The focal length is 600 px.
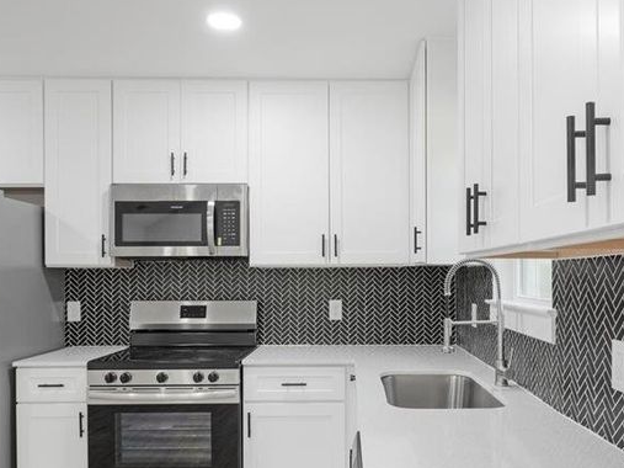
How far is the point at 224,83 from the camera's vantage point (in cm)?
340

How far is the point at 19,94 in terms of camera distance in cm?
345

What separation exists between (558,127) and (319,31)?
1987 millimetres

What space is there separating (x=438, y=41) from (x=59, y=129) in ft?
6.78

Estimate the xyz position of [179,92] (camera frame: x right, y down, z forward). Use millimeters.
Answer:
(-713, -758, 3400)

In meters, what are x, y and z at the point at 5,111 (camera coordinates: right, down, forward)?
(-1.65, -0.65, 3.44)

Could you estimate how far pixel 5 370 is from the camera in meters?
2.97

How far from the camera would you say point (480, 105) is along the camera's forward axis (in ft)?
4.97

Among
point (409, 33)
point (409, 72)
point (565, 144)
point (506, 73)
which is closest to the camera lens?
point (565, 144)

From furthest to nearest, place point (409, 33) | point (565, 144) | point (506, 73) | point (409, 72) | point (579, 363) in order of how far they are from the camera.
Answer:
point (409, 72), point (409, 33), point (579, 363), point (506, 73), point (565, 144)

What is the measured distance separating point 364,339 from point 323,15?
184 centimetres

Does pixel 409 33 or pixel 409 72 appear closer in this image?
pixel 409 33

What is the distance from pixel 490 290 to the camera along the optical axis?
2677 mm

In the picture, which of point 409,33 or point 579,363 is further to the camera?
point 409,33

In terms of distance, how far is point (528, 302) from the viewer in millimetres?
2227

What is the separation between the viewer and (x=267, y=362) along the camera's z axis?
294 centimetres

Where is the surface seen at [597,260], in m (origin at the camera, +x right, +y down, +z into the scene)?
(0.75, 0.07, 1.52)

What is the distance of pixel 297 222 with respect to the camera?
333cm

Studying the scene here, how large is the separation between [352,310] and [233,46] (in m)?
1.60

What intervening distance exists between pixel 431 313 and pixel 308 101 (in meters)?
1.42

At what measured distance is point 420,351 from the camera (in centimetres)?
327

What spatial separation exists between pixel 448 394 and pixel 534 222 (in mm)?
1618
